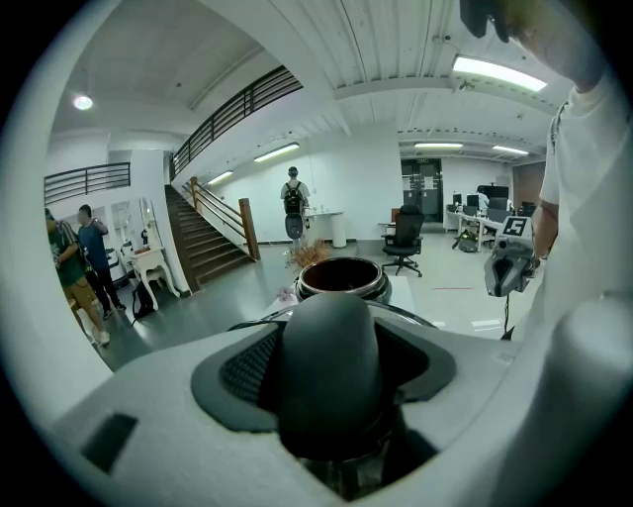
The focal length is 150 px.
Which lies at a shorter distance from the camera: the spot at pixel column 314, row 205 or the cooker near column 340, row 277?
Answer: The cooker near column 340, row 277
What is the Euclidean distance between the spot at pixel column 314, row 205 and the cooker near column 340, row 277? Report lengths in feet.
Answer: About 10.7 feet
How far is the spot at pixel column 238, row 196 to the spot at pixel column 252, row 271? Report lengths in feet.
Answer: About 10.3 feet
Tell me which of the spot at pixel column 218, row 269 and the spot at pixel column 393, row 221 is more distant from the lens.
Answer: The spot at pixel column 393, row 221
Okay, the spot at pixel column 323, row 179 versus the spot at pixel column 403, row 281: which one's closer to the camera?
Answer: The spot at pixel column 403, row 281
